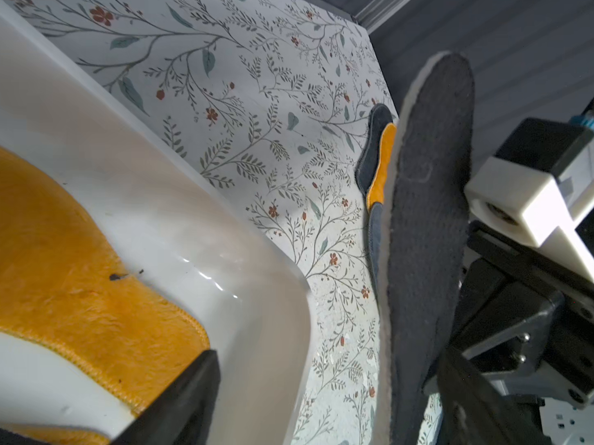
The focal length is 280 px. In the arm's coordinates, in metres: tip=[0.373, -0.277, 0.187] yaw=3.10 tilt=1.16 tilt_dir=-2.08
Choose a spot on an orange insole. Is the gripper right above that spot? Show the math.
Orange insole: pixel (40, 259)
Going straight down, the gripper lands at: (167, 362)
Offset right in the image ≈ -0.082 m
Offset up in the image ≈ 0.048 m
Image right, in the arm's axes = (cos(yaw), sin(yaw)) = (cos(3.10), sin(3.10)) = (-0.999, 0.042)
Image up, in the arm's axes = (-sin(yaw), cos(yaw)) = (-0.042, -0.999)
Move = offset right * image right + offset up * image up = -0.082 * (-0.999, 0.042) + 0.048 * (-0.042, -0.999) = (0.080, -0.051) m
Target = tip + move = (0.373, -0.277) + (0.080, -0.051) = (0.453, -0.328) m
Distance to move = sqrt(0.080^2 + (-0.051)^2) = 0.095 m
Lined up (within 0.02 m)? 0.095 >= 0.02, so no
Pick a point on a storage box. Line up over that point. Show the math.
Storage box: pixel (258, 259)
Going straight down, the gripper lands at: (167, 362)
Offset right in the image ≈ 0.035 m
Offset up in the image ≈ 0.067 m
Image right, in the arm's axes = (cos(yaw), sin(yaw)) = (cos(3.10), sin(3.10)) = (-0.999, 0.042)
Image up, in the arm's axes = (-sin(yaw), cos(yaw)) = (-0.042, -0.999)
Move = offset right * image right + offset up * image up = 0.035 * (-0.999, 0.042) + 0.067 * (-0.042, -0.999) = (-0.038, -0.065) m
Target = tip + move = (0.373, -0.277) + (-0.038, -0.065) = (0.335, -0.342) m
Distance to move = sqrt((-0.038)^2 + (-0.065)^2) = 0.075 m
Lined up to begin with (within 0.02 m)? 0.075 >= 0.02, so no
